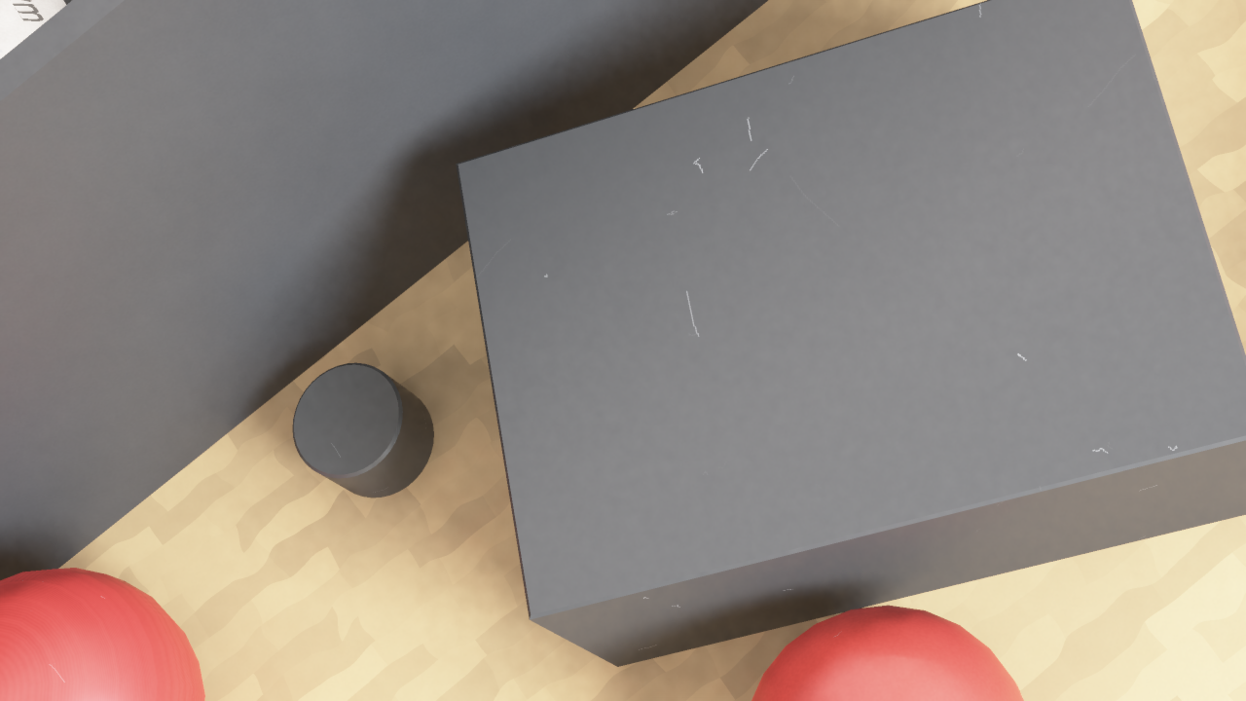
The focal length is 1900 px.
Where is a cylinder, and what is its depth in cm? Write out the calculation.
Pixel: (363, 430)
Edge pixels: (303, 393), (424, 466)
Span in the image = √((424 − 303)² + (466 − 393)²) = 141 px
True span ≈ 4.0 cm
Depth = focal length × true span / span in the image = 1900 × 4.0 / 141 = 53.9 cm
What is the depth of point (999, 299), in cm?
43.3
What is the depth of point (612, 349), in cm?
45.7
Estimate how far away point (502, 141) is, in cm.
53.2
